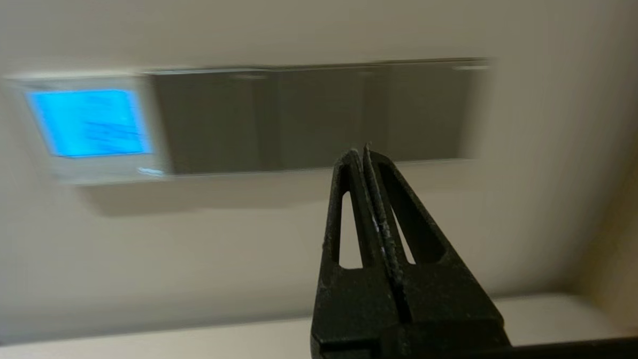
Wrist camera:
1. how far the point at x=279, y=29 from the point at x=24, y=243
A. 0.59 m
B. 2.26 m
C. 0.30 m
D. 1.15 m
C. 0.30 m
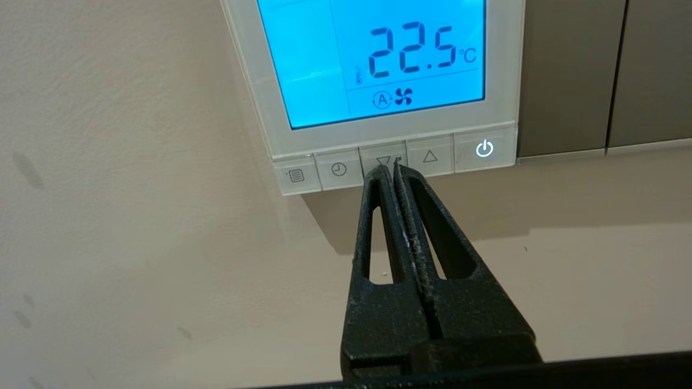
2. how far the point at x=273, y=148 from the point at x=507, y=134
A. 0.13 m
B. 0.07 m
B. 0.07 m
